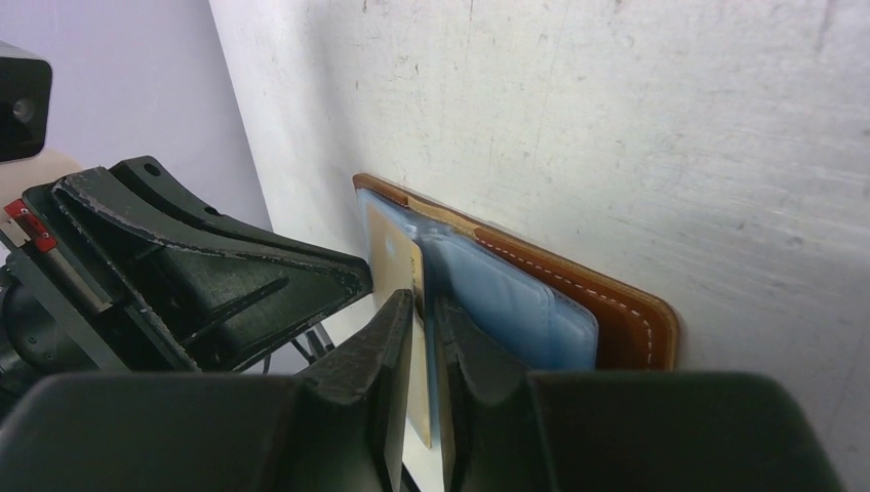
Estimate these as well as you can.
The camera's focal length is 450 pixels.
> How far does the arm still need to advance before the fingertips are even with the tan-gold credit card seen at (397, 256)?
19 millimeters
